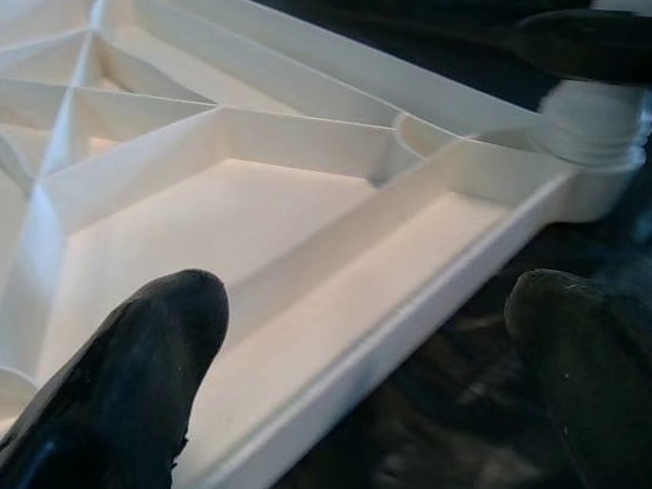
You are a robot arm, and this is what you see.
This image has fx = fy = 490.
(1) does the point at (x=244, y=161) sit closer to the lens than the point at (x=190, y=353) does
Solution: no
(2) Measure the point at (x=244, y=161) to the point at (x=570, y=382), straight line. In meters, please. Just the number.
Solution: 0.193
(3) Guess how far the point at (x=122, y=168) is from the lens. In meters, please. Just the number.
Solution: 0.209
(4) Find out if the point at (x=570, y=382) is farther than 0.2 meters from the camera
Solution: no
